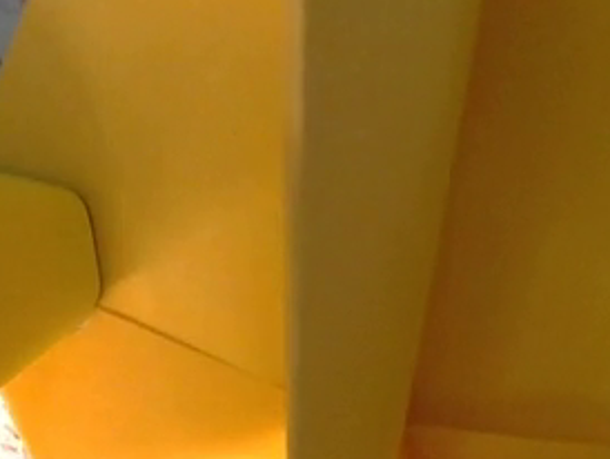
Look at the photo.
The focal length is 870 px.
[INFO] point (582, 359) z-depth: 9.2cm
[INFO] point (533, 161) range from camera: 9.1cm
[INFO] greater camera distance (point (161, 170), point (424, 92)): point (161, 170)
